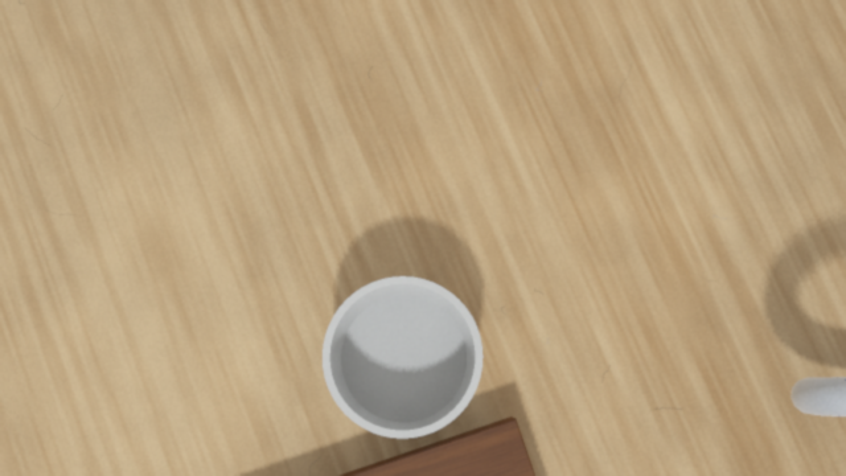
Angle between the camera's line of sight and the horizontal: 81 degrees
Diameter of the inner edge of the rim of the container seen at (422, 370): 4 centimeters
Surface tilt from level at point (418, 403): 0 degrees
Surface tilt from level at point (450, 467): 0 degrees
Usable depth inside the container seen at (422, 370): 2 centimeters
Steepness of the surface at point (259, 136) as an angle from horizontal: 0 degrees
